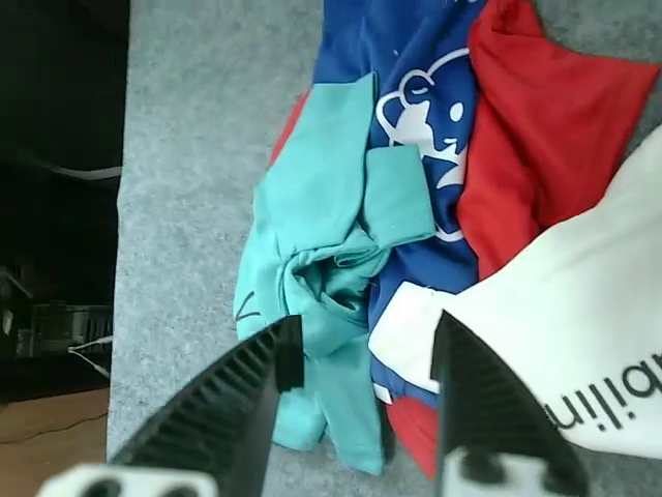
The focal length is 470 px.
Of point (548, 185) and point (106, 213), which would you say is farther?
point (106, 213)

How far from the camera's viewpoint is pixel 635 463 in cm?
23.3

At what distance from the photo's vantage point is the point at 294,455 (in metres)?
0.344

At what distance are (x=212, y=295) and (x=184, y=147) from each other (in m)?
0.143

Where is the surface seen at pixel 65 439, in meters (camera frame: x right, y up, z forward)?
(-0.670, -0.483, 1.189)

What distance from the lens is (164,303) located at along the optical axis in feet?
1.417

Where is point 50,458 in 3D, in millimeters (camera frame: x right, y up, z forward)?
(-680, -508, 1136)

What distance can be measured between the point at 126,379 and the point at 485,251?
1.193 ft

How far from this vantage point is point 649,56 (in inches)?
9.75

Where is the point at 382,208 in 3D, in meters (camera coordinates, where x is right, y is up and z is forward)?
(0.031, 0.024, 0.272)

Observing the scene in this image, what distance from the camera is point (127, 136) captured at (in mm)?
484

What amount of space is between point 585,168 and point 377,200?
0.370 ft

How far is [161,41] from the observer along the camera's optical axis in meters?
0.467

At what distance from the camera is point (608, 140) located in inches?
9.80

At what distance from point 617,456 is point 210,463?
239mm

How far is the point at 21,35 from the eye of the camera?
0.509m

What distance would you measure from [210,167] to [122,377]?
0.221 metres

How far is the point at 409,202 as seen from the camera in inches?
10.40

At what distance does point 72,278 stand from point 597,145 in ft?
4.794

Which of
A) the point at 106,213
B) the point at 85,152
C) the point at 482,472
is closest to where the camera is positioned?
the point at 482,472

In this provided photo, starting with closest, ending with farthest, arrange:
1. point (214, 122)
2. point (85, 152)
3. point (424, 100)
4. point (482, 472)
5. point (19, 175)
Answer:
point (482, 472), point (424, 100), point (214, 122), point (85, 152), point (19, 175)

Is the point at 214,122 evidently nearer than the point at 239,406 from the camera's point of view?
No

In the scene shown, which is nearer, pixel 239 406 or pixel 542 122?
pixel 239 406
